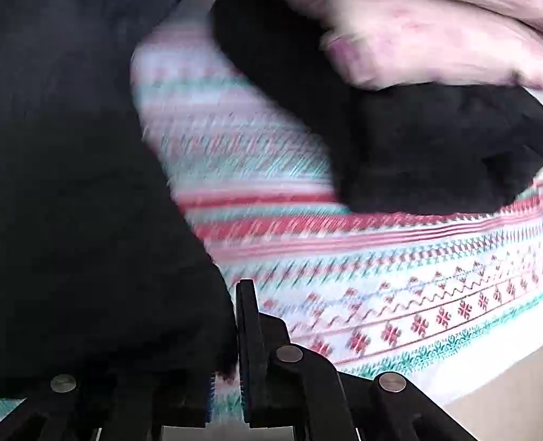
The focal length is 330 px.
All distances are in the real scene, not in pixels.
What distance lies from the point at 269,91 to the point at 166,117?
105mm

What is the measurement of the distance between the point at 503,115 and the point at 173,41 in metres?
0.367

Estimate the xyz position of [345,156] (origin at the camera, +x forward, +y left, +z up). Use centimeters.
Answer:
(27.3, -6.3, 5.3)

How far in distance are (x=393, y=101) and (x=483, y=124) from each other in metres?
0.103

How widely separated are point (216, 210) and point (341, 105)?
13.1cm

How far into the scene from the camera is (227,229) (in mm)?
238

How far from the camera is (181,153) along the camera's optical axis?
0.261m

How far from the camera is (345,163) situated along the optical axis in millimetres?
275

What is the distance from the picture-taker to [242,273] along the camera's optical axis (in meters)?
0.225

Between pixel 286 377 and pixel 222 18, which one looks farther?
pixel 222 18

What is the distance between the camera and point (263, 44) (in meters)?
0.305

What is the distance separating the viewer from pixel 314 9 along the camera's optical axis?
23.2cm

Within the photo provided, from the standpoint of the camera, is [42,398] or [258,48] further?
[258,48]

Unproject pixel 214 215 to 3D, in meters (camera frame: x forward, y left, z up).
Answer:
(0.241, 0.042, 0.004)

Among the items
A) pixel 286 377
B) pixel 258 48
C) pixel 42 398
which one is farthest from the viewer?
pixel 258 48

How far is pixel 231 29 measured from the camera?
333 millimetres

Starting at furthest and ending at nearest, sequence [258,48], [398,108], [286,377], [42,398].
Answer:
[258,48] → [398,108] → [286,377] → [42,398]

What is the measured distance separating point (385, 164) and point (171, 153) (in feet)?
0.570

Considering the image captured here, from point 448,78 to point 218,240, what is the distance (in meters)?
0.227

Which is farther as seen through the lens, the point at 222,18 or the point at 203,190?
the point at 222,18

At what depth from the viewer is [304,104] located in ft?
0.950

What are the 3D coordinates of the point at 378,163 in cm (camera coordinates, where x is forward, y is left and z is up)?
(25.2, -8.5, 4.4)

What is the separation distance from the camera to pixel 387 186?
26.7cm
